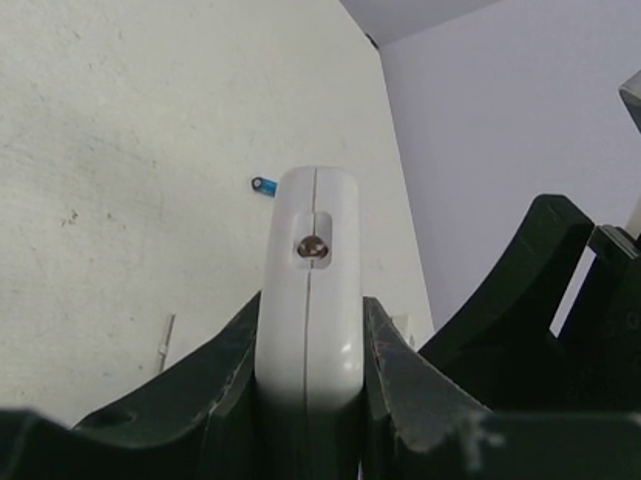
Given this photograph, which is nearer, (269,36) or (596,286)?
(596,286)

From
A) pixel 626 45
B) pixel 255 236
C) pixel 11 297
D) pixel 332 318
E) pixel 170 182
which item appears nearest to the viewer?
pixel 332 318

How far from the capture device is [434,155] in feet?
3.01

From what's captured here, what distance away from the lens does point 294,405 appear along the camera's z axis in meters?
0.09

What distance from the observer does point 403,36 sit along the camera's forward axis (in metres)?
0.98

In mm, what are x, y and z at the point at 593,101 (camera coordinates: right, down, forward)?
(381, -194, 828)

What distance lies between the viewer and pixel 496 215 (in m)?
0.86

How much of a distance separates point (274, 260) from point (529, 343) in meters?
0.14

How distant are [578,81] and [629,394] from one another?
30.32 inches

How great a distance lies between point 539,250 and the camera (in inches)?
7.75

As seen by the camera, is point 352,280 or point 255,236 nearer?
point 352,280

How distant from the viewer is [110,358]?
0.964 ft

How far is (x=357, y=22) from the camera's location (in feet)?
3.09

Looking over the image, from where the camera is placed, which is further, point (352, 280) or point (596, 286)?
point (596, 286)

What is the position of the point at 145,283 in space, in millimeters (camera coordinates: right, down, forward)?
(-94, 23, 330)

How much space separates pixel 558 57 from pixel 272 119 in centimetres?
53.4

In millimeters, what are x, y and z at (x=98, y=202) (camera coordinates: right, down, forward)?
(-113, -19, 313)

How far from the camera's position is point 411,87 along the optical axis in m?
0.96

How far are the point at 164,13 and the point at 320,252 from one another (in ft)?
1.21

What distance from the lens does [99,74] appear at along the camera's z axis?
338 millimetres

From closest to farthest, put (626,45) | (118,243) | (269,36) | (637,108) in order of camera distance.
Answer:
(637,108) < (118,243) < (269,36) < (626,45)

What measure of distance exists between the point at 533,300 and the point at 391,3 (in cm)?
80.3

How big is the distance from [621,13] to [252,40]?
23.12 inches
